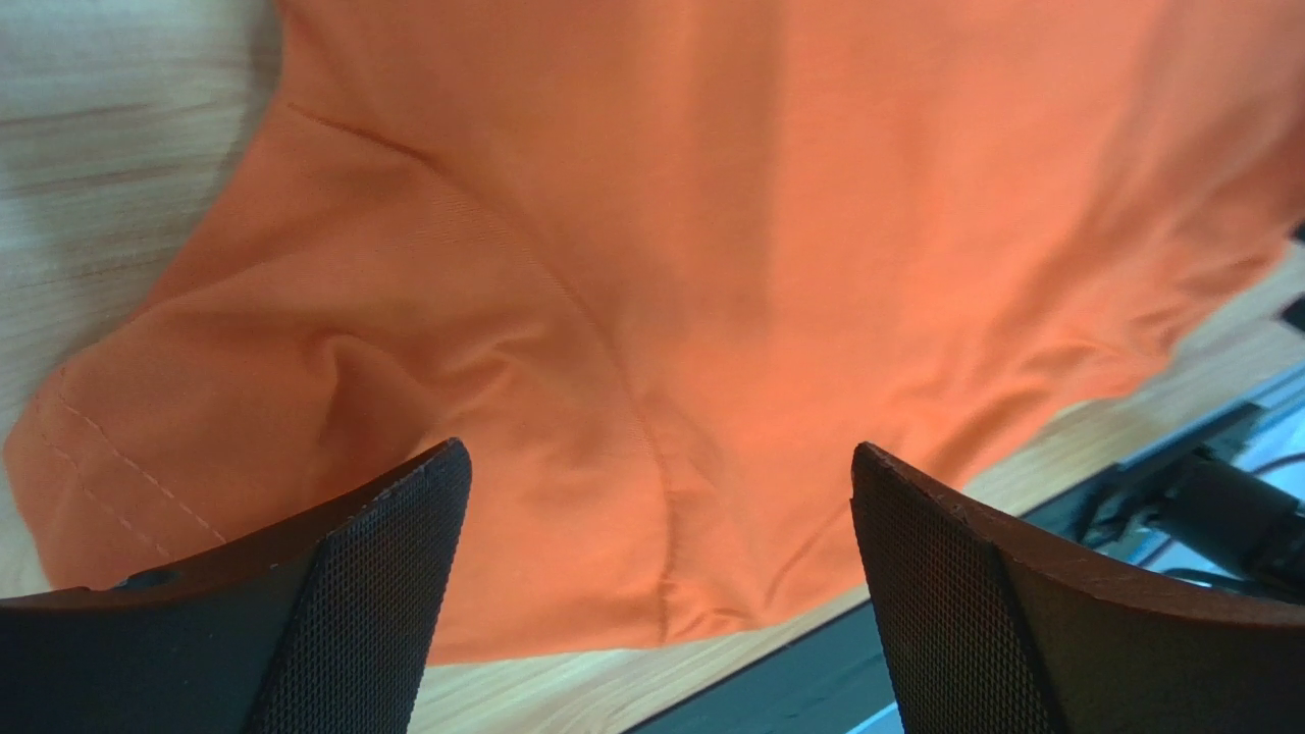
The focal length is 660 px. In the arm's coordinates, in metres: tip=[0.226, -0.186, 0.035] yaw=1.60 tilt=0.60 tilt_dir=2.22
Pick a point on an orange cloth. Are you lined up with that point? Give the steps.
Orange cloth: pixel (689, 275)
Spot straight below the gripper: (593, 382)
Offset right in the image ≈ 0.028 m
Offset up in the image ≈ 0.025 m
Image right, in the arm's axes = (cos(yaw), sin(yaw)) = (cos(1.60), sin(1.60)) = (-0.029, 1.000)
Image up, in the arm's axes = (-sin(yaw), cos(yaw)) = (-1.000, -0.029)
Move = offset right × image right + offset up × image up = 0.028 × (-0.029, 1.000) + 0.025 × (-1.000, -0.029) = (-0.026, 0.027) m
New position = tip + move = (0.226, -0.186) + (-0.026, 0.027) = (0.200, -0.159) m
Length of the move = √((-0.026)² + 0.027²) = 0.037 m
Lined up (within 0.02 m)? 0.037 ≥ 0.02, so no
